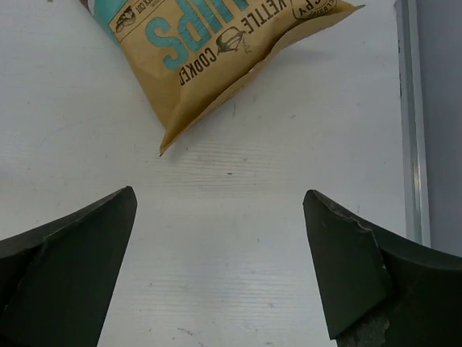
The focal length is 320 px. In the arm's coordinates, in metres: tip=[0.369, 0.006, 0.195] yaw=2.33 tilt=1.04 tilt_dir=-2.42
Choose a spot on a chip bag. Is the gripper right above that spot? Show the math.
Chip bag: pixel (197, 28)
Where the gripper would land: (214, 204)
Gap right in the picture ≈ -0.018 m
Gap up in the picture ≈ 0.139 m
Picture right, in the arm's axes = (cos(yaw), sin(yaw)) = (cos(2.33), sin(2.33)) = (-0.688, 0.725)
Picture up, in the arm's axes = (-sin(yaw), cos(yaw)) = (-0.725, -0.688)
Move = gap right × picture right + gap up × picture up = -0.018 × (-0.688, 0.725) + 0.139 × (-0.725, -0.688) = (-0.088, -0.109) m
New position = tip + move = (0.369, 0.006) + (-0.088, -0.109) = (0.281, -0.103) m
Distance to move = √((-0.088)² + (-0.109)²) = 0.140 m
Lined up (within 0.02 m)? 0.140 ≥ 0.02, so no
